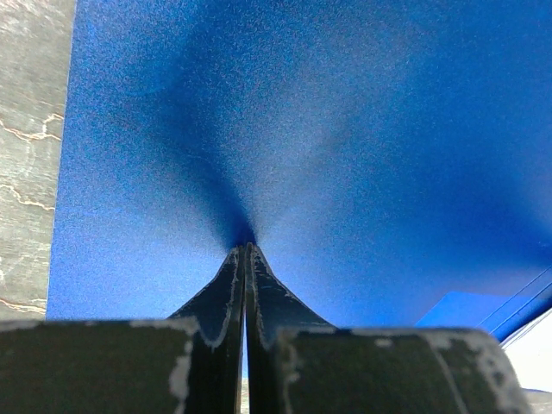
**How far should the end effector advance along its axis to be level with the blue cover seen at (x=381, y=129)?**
1.7 centimetres.

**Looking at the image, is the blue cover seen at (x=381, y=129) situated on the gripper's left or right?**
Right.

